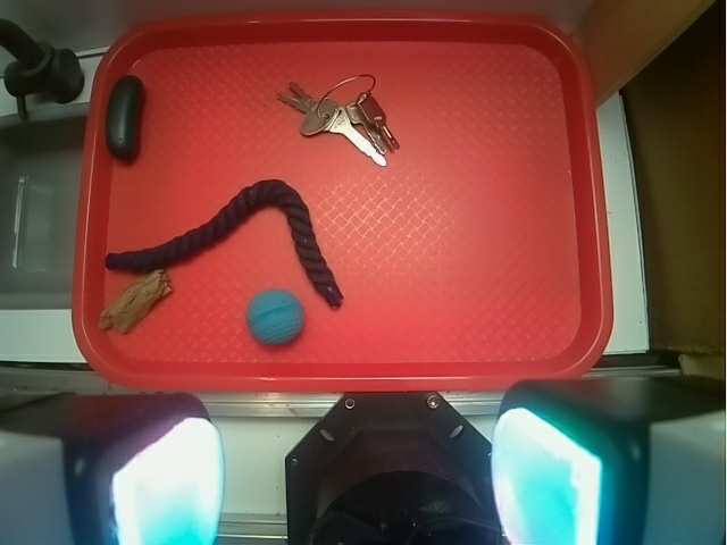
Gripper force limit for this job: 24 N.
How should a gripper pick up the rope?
Pinch it firmly across its thickness.

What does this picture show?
A tray seen from above holds a bunch of keys, a dark twisted rope, a blue ball, a brown piece that looks like wood or bark, and a smooth black oblong object.

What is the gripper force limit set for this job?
24 N

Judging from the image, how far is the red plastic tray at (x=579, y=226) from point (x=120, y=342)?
Around 371 millimetres.

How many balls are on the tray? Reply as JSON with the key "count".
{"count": 1}

